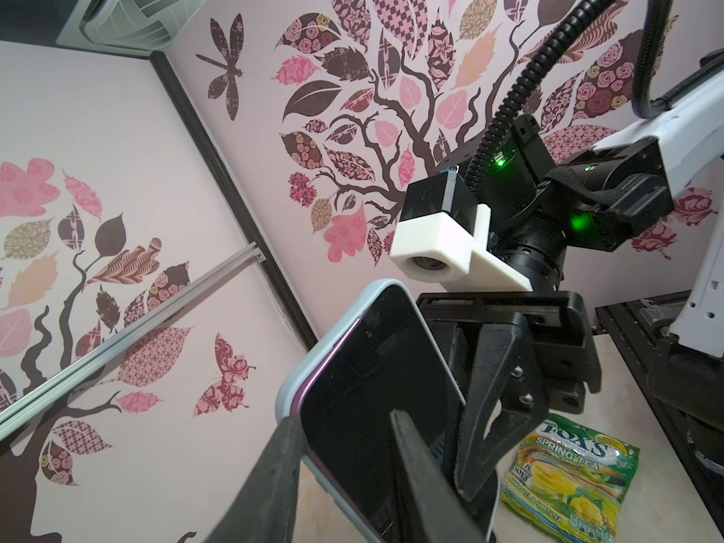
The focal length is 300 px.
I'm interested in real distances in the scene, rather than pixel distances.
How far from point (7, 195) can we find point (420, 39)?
0.759 metres

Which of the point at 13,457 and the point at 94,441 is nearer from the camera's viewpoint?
the point at 13,457

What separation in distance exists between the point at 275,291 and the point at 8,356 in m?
0.579

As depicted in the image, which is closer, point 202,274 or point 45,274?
point 45,274

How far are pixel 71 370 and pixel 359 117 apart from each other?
684 millimetres

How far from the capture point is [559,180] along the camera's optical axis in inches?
9.47

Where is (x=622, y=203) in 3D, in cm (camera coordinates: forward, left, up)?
(22.9, -18.5, 4.6)

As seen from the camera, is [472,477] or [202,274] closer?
[472,477]

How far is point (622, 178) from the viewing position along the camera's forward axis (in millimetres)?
244

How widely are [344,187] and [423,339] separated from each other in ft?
2.138

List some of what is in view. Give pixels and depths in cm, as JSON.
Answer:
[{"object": "phone", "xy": [372, 399], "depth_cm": 11.1}]

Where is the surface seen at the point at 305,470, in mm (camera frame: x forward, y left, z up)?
(650, 123, -393)

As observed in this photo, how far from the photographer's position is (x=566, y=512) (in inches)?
15.46

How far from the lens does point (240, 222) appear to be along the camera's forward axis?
34.10 inches

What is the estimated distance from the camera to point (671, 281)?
62.3 cm

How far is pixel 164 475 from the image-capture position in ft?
1.871

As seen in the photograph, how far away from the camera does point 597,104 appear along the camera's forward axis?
541 millimetres

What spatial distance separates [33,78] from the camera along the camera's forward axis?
504 mm
